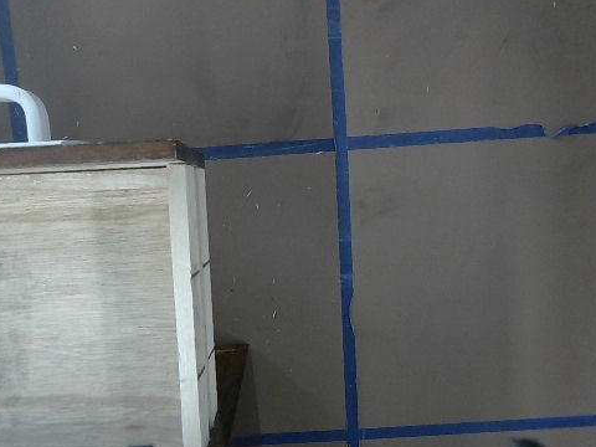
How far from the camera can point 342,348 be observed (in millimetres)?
462

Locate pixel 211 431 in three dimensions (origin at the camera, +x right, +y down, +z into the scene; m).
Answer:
(-0.048, 0.116, 0.317)

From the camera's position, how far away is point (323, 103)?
1.430 ft

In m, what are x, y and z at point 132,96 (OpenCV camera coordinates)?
(-0.124, -0.095, 0.433)

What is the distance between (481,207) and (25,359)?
0.335m

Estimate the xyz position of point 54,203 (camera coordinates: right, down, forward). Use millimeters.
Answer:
(-138, -12, 324)

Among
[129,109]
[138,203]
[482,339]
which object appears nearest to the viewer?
[138,203]

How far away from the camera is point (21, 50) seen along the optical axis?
426mm

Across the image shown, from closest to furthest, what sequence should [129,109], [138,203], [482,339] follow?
[138,203], [129,109], [482,339]

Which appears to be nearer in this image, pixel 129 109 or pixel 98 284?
pixel 98 284

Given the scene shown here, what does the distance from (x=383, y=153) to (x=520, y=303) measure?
16.3 cm

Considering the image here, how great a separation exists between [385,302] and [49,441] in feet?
0.849

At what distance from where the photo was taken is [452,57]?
0.433 metres

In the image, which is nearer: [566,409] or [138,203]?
[138,203]

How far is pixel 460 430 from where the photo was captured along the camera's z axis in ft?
1.551

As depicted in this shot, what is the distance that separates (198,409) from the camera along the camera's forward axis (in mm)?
285

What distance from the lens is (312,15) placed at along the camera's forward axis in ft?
1.401

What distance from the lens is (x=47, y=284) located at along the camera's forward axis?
32.9cm

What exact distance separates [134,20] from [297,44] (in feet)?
0.394

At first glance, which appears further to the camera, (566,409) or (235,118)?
(566,409)

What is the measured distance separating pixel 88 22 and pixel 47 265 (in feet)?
0.645

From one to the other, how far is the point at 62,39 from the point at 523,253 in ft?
1.263

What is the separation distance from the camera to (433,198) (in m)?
0.447
